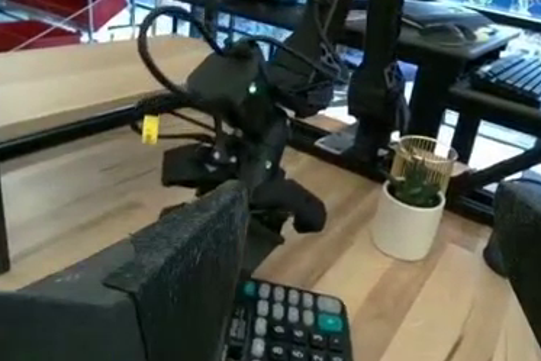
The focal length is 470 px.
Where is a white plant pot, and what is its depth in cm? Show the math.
Pixel: (405, 225)
Edges: (376, 214), (435, 230)
Apparent size = √((435 - 376)² + (230 - 214)²) = 61 px
Physical size ≈ 7.1 cm
Depth = focal length · physical size / apparent size = 470 · 7.1 / 61 = 54.7 cm
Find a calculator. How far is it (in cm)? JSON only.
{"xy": [286, 348], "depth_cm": 39.6}
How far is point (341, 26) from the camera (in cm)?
51.8
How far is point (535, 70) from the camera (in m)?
1.179
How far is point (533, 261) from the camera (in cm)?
9.2
